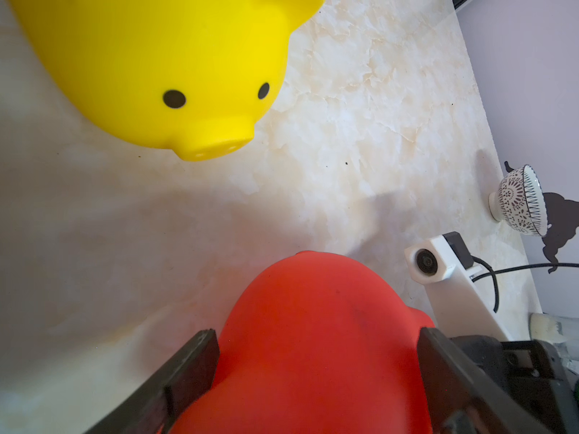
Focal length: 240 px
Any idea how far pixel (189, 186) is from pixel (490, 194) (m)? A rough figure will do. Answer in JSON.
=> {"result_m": 0.50}
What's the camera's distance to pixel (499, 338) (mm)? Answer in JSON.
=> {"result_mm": 160}
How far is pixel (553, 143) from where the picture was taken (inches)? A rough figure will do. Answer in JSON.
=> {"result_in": 17}
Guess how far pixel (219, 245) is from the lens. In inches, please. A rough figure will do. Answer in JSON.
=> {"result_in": 6}
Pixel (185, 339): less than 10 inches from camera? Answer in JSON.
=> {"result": true}
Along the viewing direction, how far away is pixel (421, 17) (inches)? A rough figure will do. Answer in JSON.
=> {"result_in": 15}
